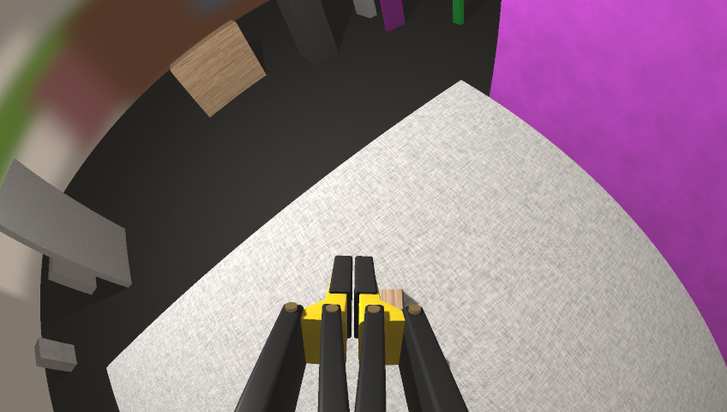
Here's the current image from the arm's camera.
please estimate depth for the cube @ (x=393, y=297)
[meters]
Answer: 0.313 meters
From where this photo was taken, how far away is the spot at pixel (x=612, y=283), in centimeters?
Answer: 26.6 centimeters
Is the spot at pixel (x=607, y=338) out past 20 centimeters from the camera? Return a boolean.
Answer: True
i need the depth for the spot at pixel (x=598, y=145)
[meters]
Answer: 0.410 meters
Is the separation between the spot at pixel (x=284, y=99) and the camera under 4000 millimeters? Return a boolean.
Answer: True
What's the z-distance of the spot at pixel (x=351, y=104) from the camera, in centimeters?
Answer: 170.4 centimeters
